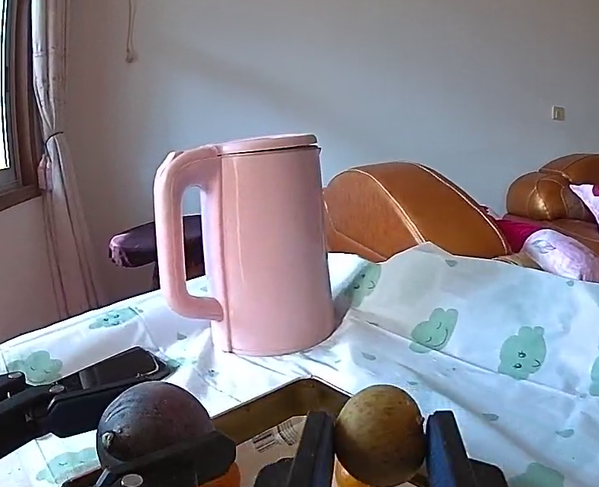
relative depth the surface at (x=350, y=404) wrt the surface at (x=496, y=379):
-258 mm
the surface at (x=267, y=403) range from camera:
311 mm
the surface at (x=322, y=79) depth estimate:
2391 mm
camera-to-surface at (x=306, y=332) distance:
477 mm
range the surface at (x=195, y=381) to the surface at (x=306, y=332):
127 mm
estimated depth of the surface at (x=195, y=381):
413 mm
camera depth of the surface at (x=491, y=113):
2530 mm
